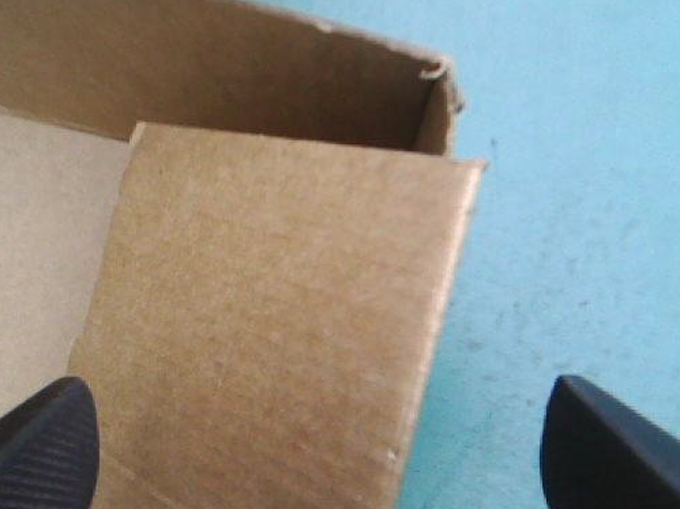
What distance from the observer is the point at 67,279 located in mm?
233

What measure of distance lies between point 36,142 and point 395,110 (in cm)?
14.5

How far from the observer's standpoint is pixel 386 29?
0.783 ft

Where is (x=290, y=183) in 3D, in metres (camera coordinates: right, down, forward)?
(-0.010, -0.014, 0.132)

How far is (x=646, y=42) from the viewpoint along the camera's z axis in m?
0.240

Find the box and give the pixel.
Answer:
(270,334)

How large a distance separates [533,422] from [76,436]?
0.543 feet

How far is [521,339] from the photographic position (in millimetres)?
234

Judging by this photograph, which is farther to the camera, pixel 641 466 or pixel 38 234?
pixel 38 234

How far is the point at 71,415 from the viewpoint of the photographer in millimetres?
107

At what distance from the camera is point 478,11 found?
0.786 ft

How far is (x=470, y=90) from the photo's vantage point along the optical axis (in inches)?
9.38

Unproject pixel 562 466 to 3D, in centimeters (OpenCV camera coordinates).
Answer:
(3.7, 3.5, 11.5)

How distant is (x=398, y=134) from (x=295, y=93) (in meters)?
0.028

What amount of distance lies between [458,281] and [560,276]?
3.5cm

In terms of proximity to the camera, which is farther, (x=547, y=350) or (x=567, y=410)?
(x=547, y=350)

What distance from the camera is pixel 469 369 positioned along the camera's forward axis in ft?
0.765

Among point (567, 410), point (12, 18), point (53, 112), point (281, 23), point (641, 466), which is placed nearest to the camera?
point (641, 466)
